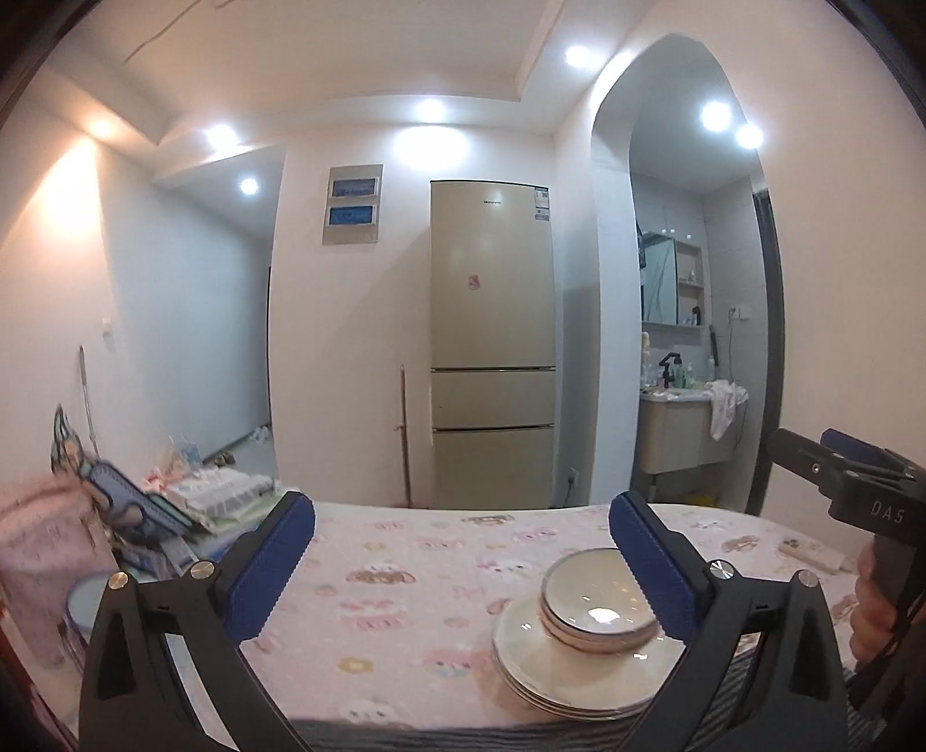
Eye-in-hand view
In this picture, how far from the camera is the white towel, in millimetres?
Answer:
1609
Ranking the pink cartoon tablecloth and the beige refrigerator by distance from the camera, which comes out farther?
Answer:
beige refrigerator
